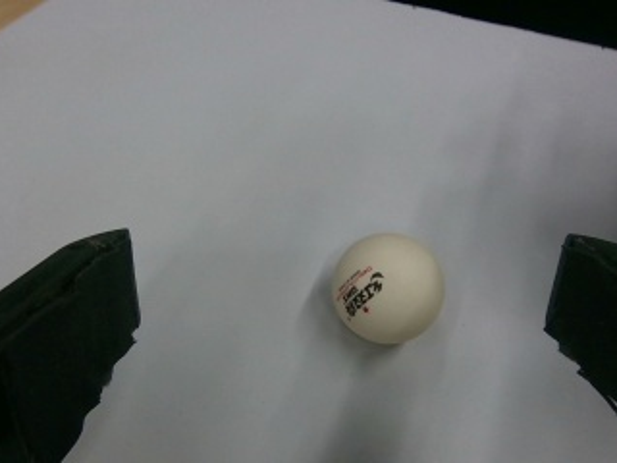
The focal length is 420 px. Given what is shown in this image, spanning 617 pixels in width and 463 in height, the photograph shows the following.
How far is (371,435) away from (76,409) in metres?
0.11

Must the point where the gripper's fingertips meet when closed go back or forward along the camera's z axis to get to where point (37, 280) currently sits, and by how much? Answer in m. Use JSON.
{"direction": "back", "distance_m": 0.046}

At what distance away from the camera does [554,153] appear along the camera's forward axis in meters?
0.22

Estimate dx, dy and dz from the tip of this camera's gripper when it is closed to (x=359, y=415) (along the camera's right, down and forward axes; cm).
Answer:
(1.0, 5.8, 3.5)

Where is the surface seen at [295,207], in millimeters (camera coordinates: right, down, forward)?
(-6, -11, 201)

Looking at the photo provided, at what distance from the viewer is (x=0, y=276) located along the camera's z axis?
0.18 meters

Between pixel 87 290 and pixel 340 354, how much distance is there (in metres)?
0.11

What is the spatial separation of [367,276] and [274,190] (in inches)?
3.33

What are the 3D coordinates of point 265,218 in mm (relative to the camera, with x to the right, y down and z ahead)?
(-20, -6, 196)

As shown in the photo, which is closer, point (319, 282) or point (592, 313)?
point (592, 313)

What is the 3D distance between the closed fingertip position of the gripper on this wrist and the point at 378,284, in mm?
28

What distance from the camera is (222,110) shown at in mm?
238

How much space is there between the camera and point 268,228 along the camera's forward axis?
193 millimetres

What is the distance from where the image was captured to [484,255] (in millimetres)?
187

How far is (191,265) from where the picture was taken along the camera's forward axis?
0.596 feet

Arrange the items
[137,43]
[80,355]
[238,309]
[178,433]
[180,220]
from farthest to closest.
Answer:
[137,43], [180,220], [238,309], [178,433], [80,355]

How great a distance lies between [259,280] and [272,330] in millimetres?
23

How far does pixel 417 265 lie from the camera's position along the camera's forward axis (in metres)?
0.14

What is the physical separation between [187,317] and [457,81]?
207 millimetres

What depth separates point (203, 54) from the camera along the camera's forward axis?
0.27 metres

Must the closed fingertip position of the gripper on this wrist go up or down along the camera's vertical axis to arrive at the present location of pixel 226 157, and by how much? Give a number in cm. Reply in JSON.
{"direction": "up", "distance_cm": 4.6}

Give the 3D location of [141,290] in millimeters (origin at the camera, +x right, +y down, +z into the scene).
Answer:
(-70, 25, 175)

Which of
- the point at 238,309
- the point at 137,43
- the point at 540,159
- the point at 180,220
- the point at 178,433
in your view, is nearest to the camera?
the point at 178,433

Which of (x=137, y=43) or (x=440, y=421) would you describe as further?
(x=137, y=43)

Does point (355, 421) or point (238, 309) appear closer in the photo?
point (355, 421)

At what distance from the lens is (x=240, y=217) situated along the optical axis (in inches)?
7.74

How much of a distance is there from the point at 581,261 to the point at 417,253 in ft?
0.23
